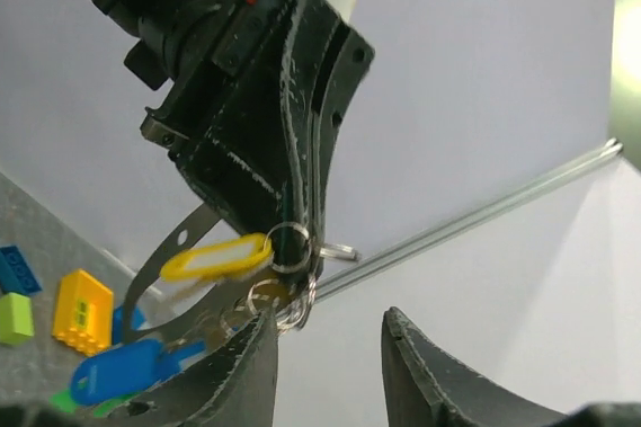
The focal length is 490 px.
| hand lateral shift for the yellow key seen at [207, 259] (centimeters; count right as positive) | -4.9 |
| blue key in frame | yes |
